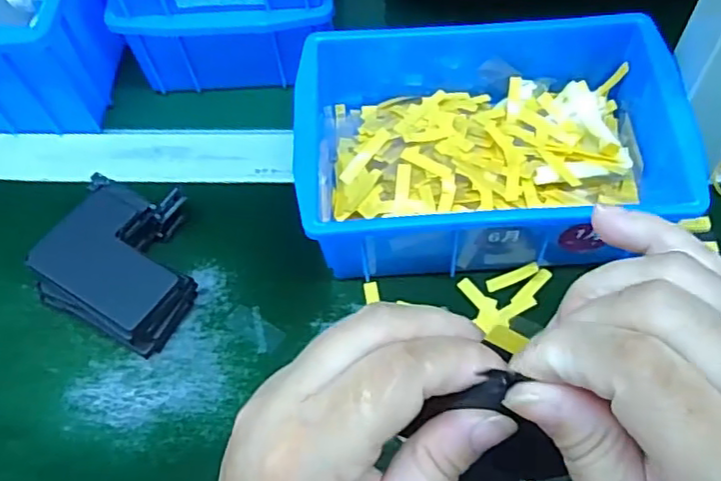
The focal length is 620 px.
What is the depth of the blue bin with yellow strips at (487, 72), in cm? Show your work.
Edge pixels: (291, 168), (704, 144)
Actual size ≈ 23.6 cm
Size in pixels = √((704 - 291)² + (168 - 144)²) = 414 px
Distance from the camera = focal length · actual size / size in pixels = 620 · 23.6 / 414 = 35.3 cm
